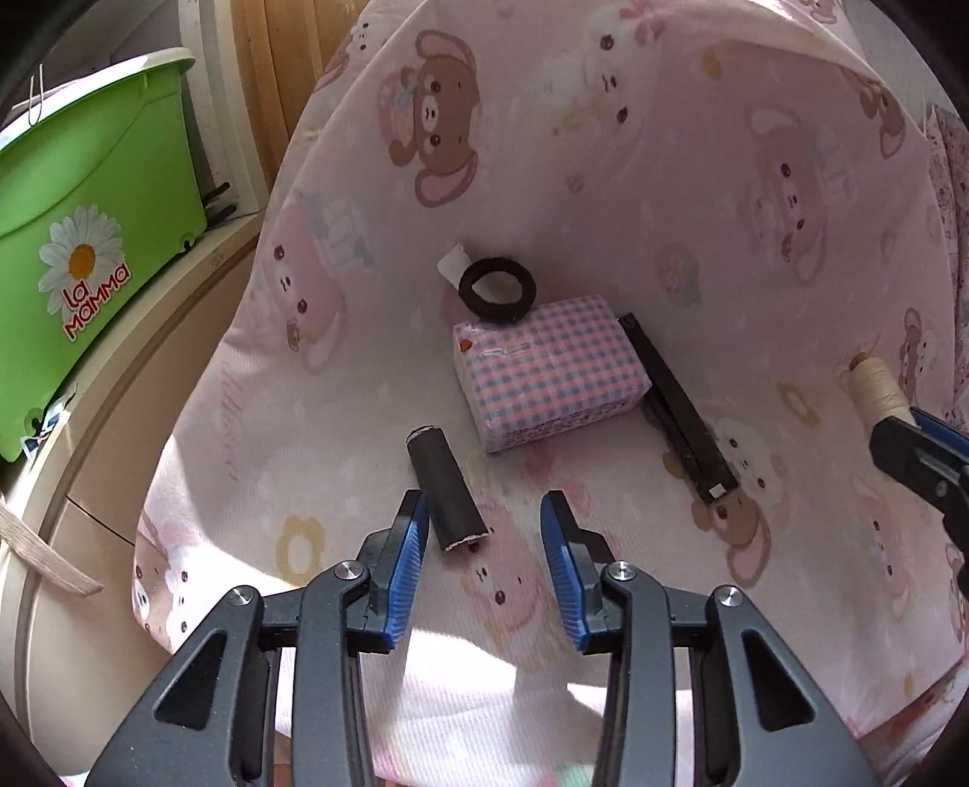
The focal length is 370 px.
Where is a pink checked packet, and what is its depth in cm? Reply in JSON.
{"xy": [560, 370], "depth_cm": 14.4}
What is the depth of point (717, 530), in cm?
12.4
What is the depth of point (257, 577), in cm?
12.0
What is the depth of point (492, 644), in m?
0.106
